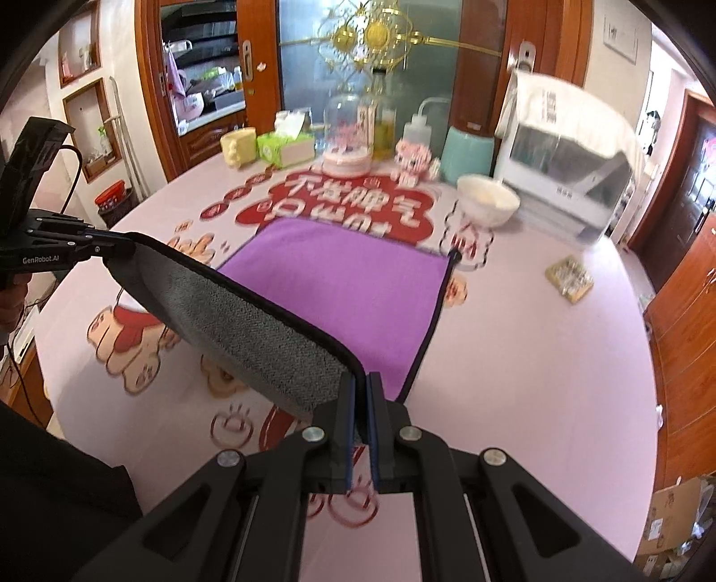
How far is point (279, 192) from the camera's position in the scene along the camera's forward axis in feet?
1.608

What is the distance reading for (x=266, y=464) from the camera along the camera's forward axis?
64 millimetres

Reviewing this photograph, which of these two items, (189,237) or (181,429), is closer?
(181,429)

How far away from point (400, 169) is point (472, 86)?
0.286 metres

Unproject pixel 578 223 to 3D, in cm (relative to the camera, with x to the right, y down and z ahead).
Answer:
(42.5, -16.4, 38.2)

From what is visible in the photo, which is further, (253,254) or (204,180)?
(204,180)

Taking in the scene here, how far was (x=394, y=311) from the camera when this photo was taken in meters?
0.310

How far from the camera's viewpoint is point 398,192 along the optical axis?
0.492 m

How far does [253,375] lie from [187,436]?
15.6 centimetres

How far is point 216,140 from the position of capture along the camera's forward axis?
50.52 inches

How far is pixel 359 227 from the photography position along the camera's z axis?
0.415 meters

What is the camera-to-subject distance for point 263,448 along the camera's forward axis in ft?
0.712

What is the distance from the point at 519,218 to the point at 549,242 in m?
0.078

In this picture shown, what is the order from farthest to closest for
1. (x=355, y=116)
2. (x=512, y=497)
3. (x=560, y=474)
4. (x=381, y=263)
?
1. (x=355, y=116)
2. (x=381, y=263)
3. (x=560, y=474)
4. (x=512, y=497)

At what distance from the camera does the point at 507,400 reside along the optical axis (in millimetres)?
247

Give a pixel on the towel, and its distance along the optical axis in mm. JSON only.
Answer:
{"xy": [358, 287], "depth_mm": 331}

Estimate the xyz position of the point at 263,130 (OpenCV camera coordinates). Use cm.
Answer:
(-32.5, -60.1, 74.7)

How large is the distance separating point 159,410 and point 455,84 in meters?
0.804
